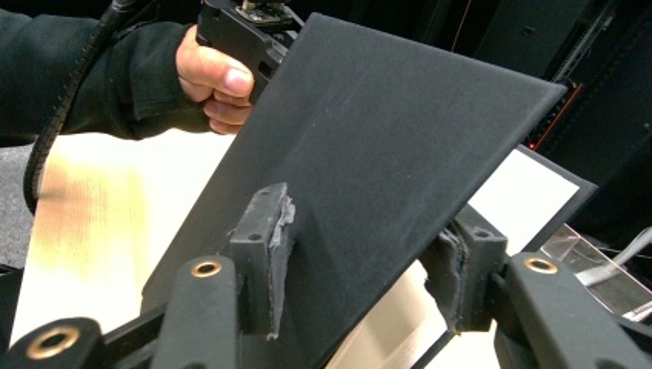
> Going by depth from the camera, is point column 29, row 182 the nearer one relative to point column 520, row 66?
yes
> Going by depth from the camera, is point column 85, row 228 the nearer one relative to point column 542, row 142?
yes
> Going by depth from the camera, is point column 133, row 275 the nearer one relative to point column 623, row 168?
yes
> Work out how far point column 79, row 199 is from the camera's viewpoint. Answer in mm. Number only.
369
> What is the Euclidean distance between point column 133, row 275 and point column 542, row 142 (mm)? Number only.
2152
